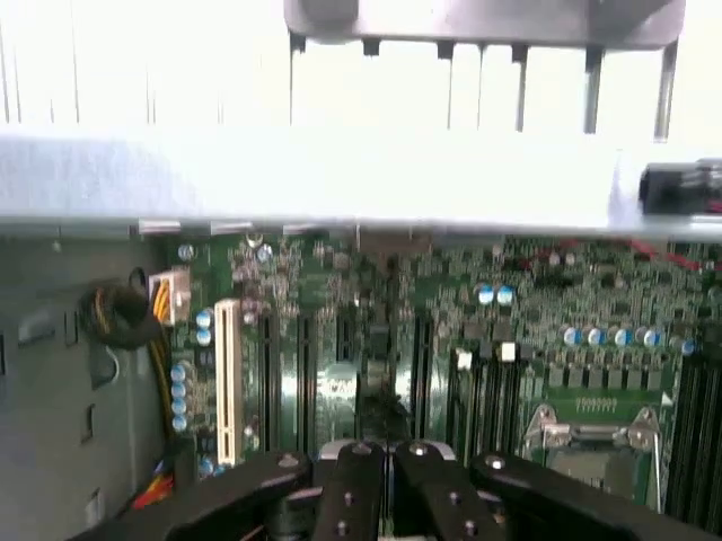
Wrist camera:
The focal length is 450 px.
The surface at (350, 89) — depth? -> 9.4 in.
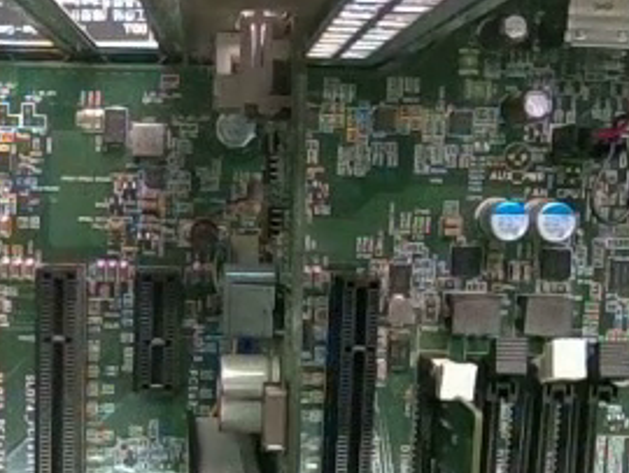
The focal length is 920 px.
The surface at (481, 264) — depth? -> 7.8 in.
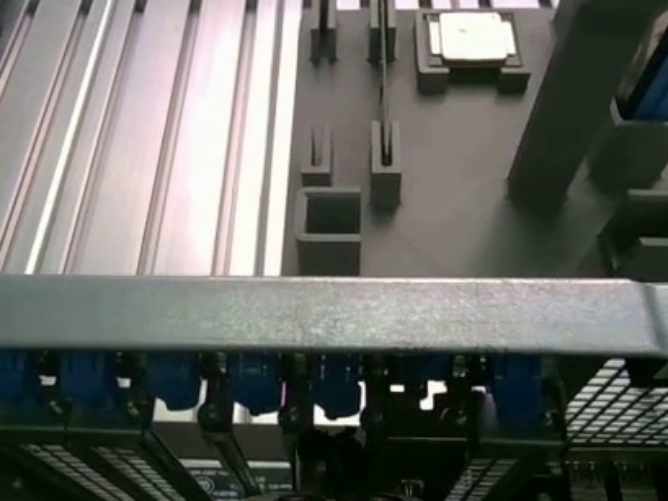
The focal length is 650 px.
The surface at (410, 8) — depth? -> 16.7 in.
